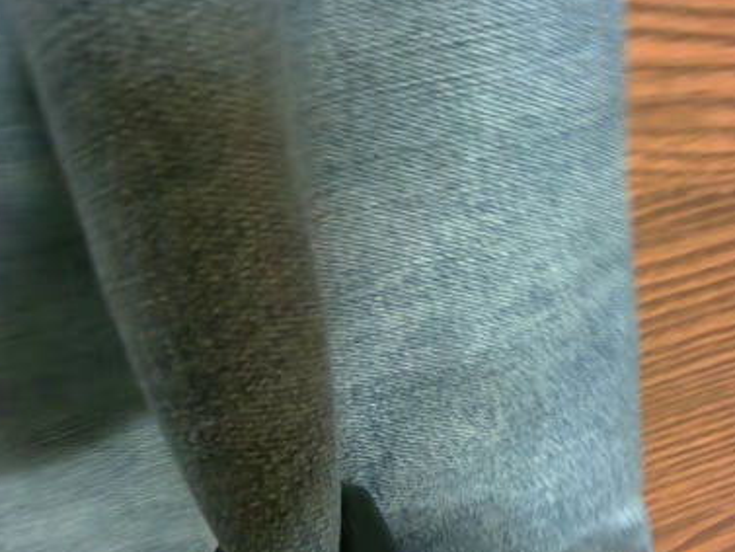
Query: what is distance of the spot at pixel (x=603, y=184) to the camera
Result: 14.4 centimetres.
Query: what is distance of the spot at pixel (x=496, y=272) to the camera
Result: 13.8 centimetres.
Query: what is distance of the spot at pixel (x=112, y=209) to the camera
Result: 10.6 centimetres.
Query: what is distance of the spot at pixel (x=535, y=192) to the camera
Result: 13.9 centimetres.
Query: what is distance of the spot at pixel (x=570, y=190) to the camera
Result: 14.1 centimetres.
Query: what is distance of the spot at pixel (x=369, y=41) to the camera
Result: 11.9 centimetres.
